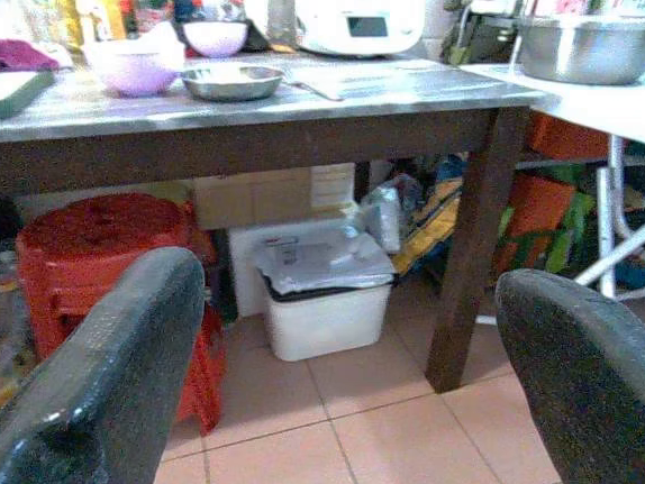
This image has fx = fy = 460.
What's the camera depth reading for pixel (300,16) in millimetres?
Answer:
around 985 millimeters
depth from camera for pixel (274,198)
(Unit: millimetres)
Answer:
around 1193 millimeters
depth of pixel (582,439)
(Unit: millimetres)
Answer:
around 73 millimeters
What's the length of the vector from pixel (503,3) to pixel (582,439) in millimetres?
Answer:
around 1245 millimeters
